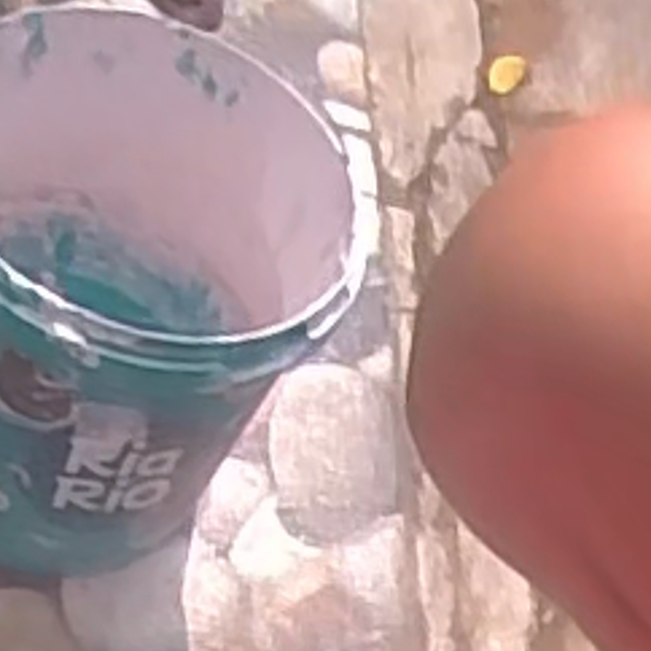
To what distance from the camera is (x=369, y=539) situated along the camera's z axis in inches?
26.69

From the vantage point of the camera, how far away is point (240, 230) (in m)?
0.628

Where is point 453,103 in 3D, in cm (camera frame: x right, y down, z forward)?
(7.2, -12.6, 89.8)

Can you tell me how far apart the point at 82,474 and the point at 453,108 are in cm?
42.3

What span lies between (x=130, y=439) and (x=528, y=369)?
0.694ft

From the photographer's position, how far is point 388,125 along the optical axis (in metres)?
0.869

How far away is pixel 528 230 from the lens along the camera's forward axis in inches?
14.07

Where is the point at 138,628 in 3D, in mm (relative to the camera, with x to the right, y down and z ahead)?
(-74, 121, 600)

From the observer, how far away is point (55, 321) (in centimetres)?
47.9

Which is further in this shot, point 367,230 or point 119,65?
point 367,230

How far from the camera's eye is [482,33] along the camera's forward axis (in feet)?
3.187

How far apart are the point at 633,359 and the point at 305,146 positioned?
0.835ft

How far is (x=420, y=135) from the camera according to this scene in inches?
34.40

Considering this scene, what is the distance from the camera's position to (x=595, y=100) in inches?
36.87

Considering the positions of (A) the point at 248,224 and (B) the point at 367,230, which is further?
(B) the point at 367,230

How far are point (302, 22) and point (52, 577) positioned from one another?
1.366ft

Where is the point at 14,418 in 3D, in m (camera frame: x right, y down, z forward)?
(-0.108, 0.032, 0.524)

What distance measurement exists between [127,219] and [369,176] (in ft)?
0.675

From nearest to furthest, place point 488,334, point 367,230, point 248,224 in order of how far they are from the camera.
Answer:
point 488,334, point 248,224, point 367,230

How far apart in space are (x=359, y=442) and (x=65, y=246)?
164mm

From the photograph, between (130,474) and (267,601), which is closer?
(130,474)

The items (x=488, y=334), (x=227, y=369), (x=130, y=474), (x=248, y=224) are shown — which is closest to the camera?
(x=488, y=334)

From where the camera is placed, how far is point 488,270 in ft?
1.173
